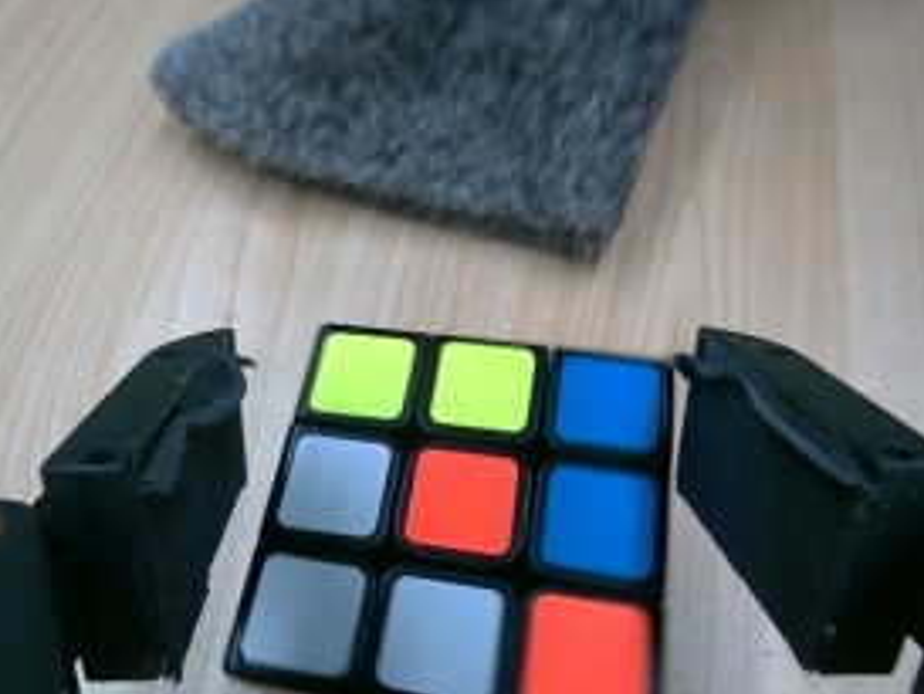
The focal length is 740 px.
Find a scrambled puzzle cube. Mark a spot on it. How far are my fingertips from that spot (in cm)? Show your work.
Where the fingertips would meet: at (483, 441), depth: about 11.2 cm
Scrambled puzzle cube: at (462, 539), depth: about 10.4 cm
Forward = object depth - fingertip depth = 10.4 - 11.2 = -0.8 cm
Right of the fingertips: about -0.4 cm
Down from the fingertips: about 1.3 cm
Total distance = sqrt(forward^2 + right^2 + down^2) = sqrt((-0.8)^2 + (-0.4)^2 + 1.3^2) = 1.6 cm
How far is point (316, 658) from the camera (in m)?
0.098
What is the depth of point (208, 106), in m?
0.201
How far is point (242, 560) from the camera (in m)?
0.159
